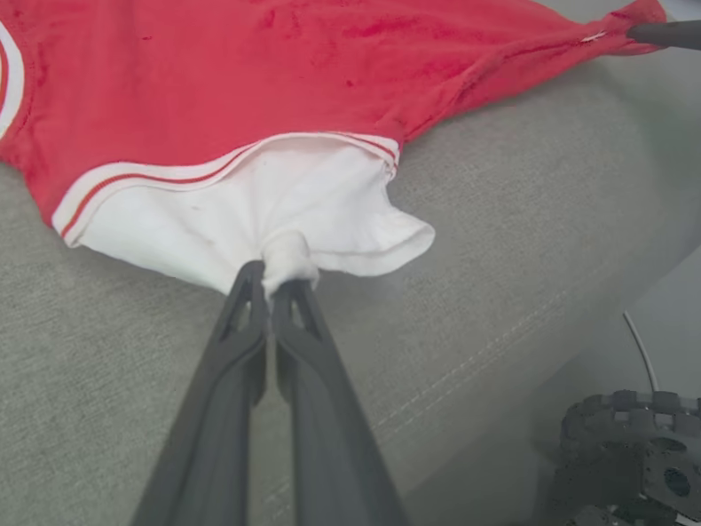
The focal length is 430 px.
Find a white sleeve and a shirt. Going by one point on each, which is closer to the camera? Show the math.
White sleeve: at (271, 211), depth ≈ 16.5 cm
Shirt: at (253, 43), depth ≈ 28.8 cm
Compare the depths: 16.5 < 28.8
Closer: white sleeve
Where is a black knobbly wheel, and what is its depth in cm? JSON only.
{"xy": [681, 460], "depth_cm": 39.1}
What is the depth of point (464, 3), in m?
0.347
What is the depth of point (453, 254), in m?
0.235
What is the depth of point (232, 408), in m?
0.067
